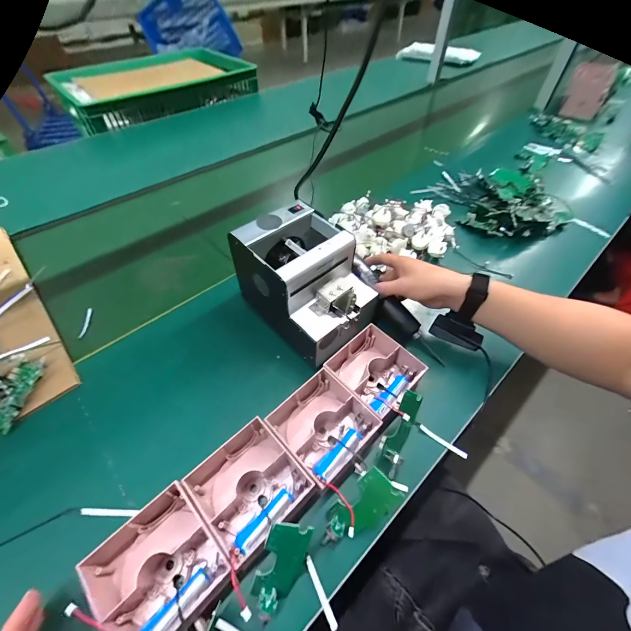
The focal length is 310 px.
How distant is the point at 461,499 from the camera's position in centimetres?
47.1

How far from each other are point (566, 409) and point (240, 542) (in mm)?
1162

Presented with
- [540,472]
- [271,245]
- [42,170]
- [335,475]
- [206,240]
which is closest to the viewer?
[335,475]

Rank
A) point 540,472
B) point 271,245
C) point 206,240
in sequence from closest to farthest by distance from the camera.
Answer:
point 271,245
point 206,240
point 540,472

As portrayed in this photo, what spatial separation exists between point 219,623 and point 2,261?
2.303 ft

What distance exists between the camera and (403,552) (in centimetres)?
42.8

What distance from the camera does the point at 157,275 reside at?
1.878 feet

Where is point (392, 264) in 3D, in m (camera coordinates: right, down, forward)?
(0.122, -0.081, 0.485)

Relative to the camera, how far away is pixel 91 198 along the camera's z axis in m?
0.696

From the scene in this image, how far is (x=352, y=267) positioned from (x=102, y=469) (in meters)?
0.417

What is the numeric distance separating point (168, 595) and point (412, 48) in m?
2.094

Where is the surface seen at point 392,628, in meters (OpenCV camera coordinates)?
(0.094, 0.380, 0.371)

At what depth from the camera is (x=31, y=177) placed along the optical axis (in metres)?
0.730

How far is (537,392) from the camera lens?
106.3 centimetres

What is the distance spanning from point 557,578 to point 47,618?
47.0cm

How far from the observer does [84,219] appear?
661mm

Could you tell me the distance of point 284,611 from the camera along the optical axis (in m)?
0.293

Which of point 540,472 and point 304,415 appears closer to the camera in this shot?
point 304,415

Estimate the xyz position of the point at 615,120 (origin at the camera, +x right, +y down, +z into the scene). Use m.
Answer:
(0.988, -0.640, 1.005)

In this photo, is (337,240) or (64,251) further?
(64,251)

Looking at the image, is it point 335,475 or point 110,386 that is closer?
point 335,475

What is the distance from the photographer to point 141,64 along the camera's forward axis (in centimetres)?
115.8

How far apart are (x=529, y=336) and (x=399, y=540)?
1.101 ft
